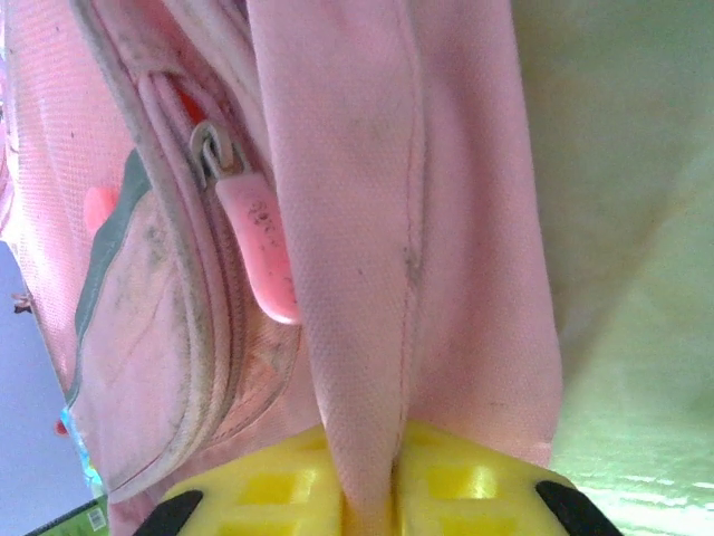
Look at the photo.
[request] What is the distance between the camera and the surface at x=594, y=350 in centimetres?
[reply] 9.5 cm.
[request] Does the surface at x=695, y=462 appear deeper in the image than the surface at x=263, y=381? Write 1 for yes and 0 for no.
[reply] 0
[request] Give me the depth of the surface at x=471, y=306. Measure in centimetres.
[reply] 9.9 cm.
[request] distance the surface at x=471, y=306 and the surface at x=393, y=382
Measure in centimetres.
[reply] 3.0 cm.
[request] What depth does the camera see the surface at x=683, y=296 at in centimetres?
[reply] 8.2 cm.
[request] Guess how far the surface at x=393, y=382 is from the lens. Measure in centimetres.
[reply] 8.0 cm.
